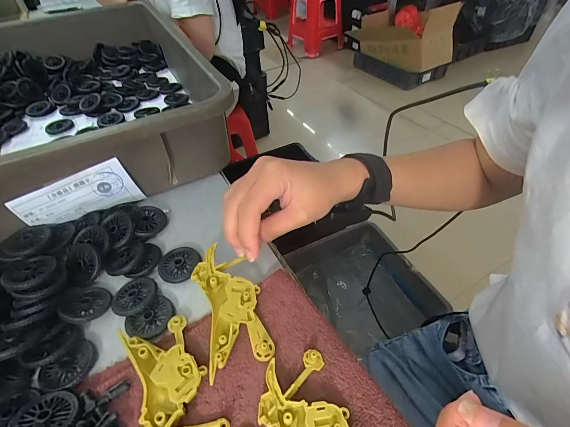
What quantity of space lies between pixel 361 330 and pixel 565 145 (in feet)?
2.38

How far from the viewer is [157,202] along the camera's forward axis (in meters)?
0.36

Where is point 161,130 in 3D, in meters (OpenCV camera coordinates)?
(-0.120, -0.081, 0.302)

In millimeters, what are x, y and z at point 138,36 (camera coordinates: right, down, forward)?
(-330, -399, 698)

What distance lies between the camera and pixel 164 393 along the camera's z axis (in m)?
0.21

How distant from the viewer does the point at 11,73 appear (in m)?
0.55

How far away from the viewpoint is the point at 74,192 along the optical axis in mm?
312

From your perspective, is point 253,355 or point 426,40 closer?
point 253,355

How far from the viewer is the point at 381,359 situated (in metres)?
0.44

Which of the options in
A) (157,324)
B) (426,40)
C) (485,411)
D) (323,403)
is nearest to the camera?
(485,411)

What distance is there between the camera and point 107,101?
503 millimetres

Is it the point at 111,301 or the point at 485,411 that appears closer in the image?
the point at 485,411

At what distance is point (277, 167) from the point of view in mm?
250

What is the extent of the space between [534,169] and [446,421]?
0.18m

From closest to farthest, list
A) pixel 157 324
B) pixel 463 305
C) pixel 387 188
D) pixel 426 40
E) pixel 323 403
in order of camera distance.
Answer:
1. pixel 323 403
2. pixel 157 324
3. pixel 387 188
4. pixel 463 305
5. pixel 426 40

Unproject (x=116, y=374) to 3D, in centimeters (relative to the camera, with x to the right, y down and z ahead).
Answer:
(-12.4, 11.8, 23.0)

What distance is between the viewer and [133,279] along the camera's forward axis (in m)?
0.28

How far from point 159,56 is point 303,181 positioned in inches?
21.04

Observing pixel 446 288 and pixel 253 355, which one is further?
pixel 446 288

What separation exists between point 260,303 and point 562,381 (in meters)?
0.22

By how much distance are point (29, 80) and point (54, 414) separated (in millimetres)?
578

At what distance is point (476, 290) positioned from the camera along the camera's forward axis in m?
1.10

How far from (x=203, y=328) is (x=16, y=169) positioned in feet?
0.69
